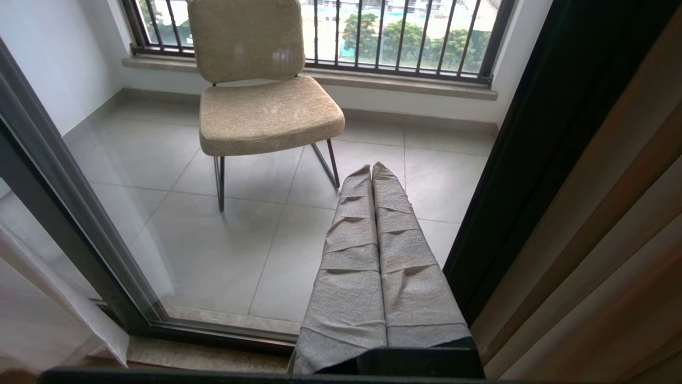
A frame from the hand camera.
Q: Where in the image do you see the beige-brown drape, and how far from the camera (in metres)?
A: (601, 256), 0.491 m
